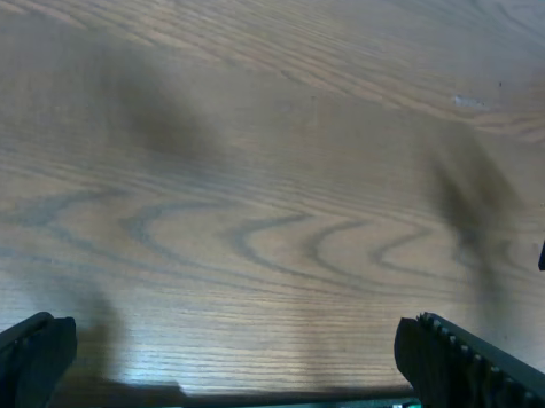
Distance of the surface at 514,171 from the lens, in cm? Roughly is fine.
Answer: 65 cm, roughly.
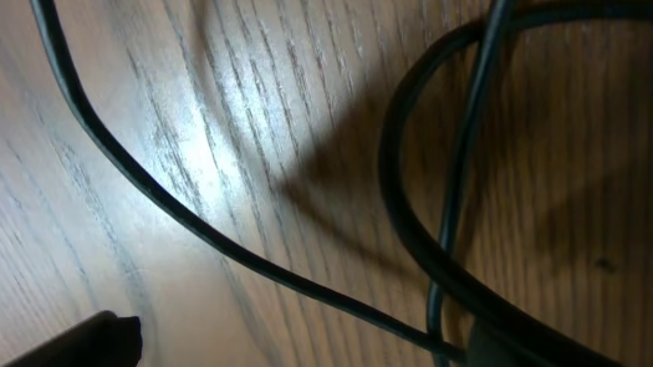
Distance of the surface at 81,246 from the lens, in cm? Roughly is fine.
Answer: 15 cm, roughly.
